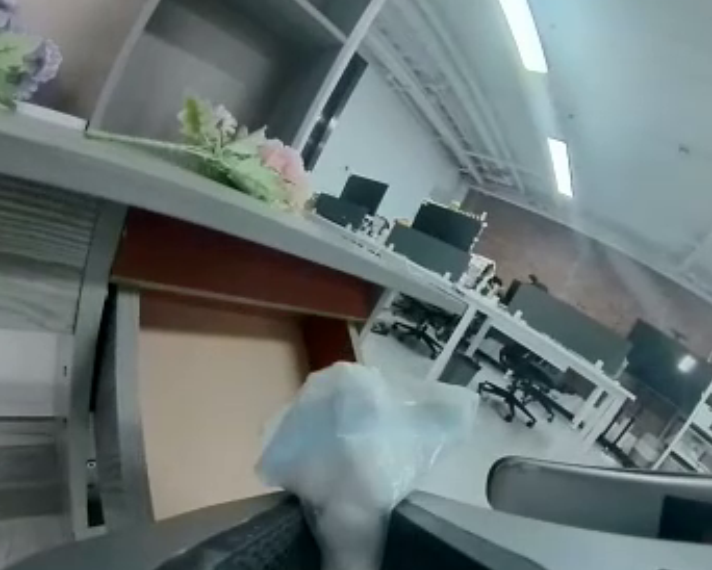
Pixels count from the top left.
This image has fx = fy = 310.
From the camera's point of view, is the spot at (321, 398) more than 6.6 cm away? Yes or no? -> Yes
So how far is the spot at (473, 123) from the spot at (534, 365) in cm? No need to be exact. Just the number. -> 307
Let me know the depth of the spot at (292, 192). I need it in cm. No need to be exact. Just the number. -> 37
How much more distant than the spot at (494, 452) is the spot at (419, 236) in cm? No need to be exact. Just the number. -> 86
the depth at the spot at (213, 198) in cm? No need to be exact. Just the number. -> 11
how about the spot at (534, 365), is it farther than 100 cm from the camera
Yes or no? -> Yes
